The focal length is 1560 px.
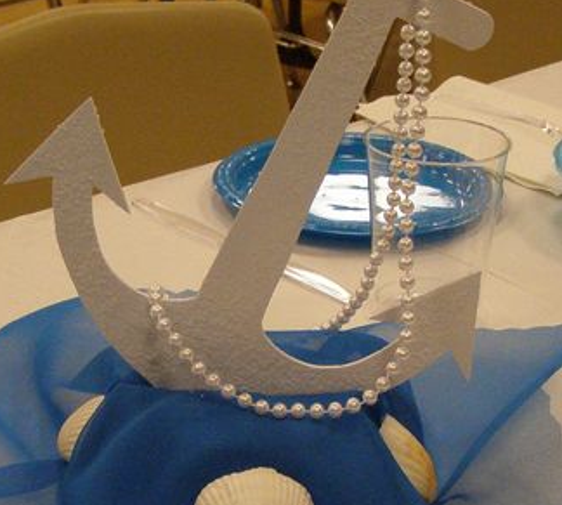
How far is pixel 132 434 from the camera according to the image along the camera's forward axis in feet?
2.82

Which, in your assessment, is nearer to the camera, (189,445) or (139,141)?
(189,445)

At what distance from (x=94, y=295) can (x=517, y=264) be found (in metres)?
0.45

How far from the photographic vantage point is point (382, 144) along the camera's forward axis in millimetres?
1059

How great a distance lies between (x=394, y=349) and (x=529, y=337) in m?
0.22

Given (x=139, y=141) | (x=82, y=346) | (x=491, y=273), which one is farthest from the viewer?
(x=139, y=141)

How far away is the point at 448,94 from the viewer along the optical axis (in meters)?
1.57

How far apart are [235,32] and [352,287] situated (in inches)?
22.2

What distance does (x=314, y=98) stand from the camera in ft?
2.92

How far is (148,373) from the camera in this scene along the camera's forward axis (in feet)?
3.00

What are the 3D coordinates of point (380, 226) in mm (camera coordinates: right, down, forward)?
(62, -16, 966)

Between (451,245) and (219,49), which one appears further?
(219,49)

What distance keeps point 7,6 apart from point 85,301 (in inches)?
149

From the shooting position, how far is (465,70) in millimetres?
2020

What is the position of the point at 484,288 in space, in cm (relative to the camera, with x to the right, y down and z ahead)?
(15, 3, 118)

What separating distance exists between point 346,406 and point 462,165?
30 cm

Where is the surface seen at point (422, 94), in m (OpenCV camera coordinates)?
(0.08, -0.09, 0.89)

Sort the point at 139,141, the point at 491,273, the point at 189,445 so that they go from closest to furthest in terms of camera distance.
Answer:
1. the point at 189,445
2. the point at 491,273
3. the point at 139,141

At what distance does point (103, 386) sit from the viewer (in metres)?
0.97

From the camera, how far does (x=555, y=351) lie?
3.43 feet

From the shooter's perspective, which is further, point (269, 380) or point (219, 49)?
point (219, 49)

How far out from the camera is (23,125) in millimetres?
1539

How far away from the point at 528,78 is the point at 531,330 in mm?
651
